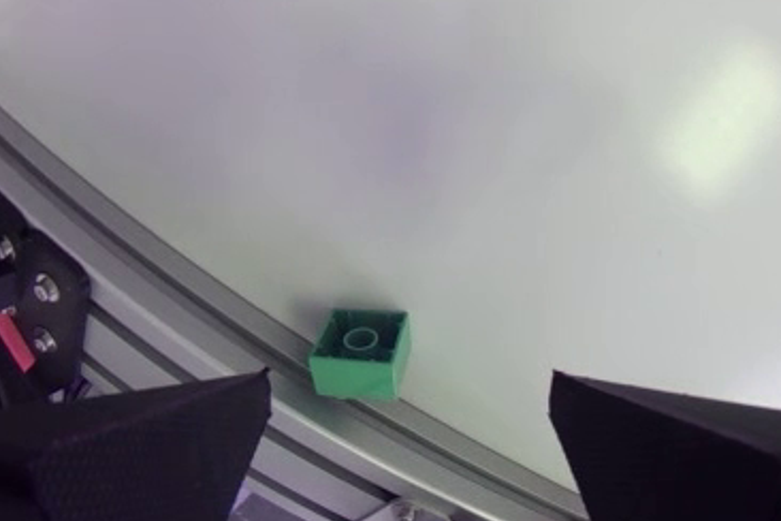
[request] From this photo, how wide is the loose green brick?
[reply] around 3.5 cm
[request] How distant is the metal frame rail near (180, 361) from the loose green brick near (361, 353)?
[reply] around 7.2 cm
